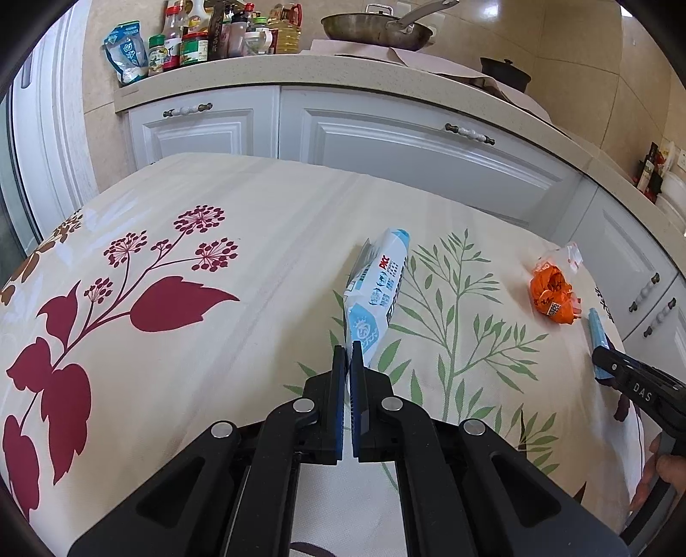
The spot at pixel (245, 110) is at a depth of 401 mm.
The front-to-back separation from the spot at pixel (367, 376) back to the spot at pixel (124, 266) is 72 mm.
Of the spot at pixel (205, 295) and the spot at pixel (539, 321), the one farther from the camera is the spot at pixel (539, 321).
